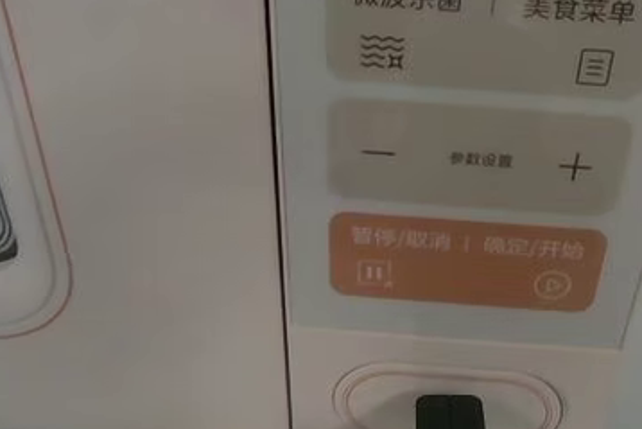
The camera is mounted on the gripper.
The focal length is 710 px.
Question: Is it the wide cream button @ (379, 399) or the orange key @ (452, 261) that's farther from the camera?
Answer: The wide cream button.

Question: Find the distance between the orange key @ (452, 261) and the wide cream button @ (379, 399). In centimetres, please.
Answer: 5 cm.

